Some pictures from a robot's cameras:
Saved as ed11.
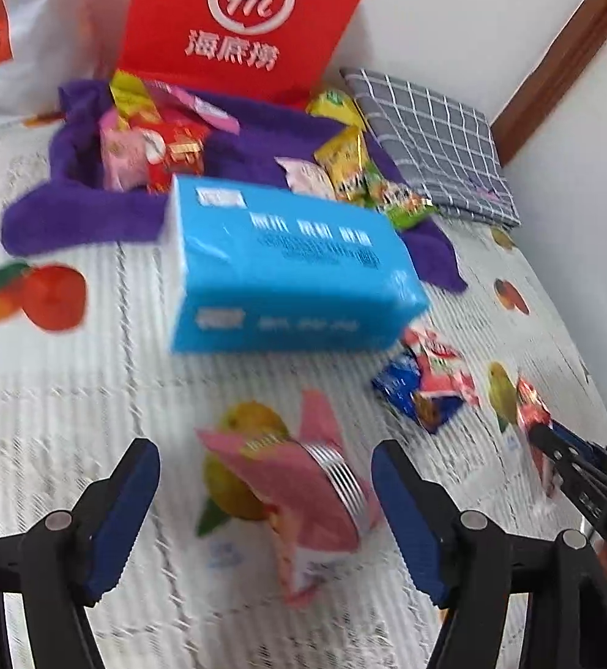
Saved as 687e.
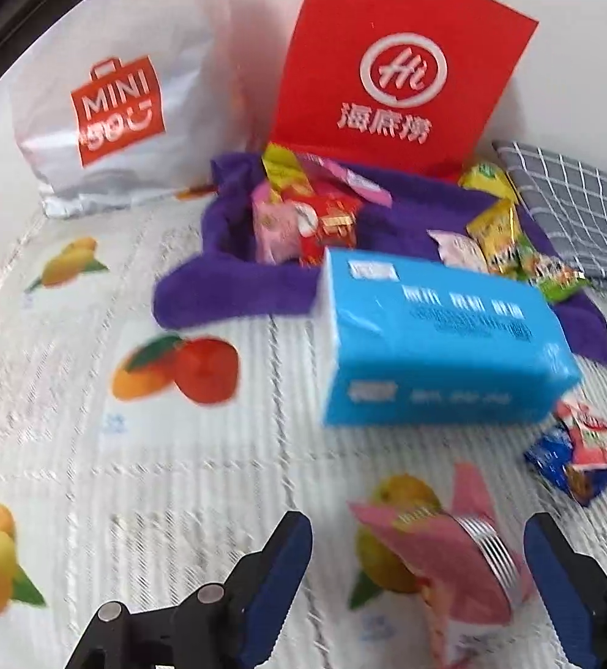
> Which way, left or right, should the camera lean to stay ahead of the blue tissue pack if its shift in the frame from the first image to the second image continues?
right
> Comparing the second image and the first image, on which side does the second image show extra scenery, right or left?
left
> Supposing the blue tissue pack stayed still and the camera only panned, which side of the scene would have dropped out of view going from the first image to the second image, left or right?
right
